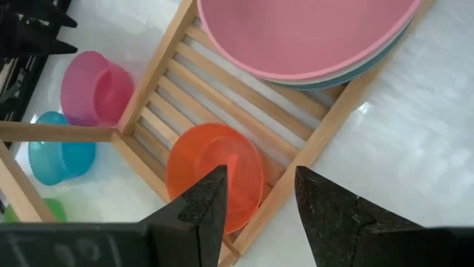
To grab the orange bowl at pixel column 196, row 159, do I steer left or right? Left
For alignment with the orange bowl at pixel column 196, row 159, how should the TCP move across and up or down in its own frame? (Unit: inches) Left: 2.6 inches; down: 3.3 inches
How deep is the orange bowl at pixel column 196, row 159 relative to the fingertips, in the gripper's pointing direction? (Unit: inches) 7.2 inches
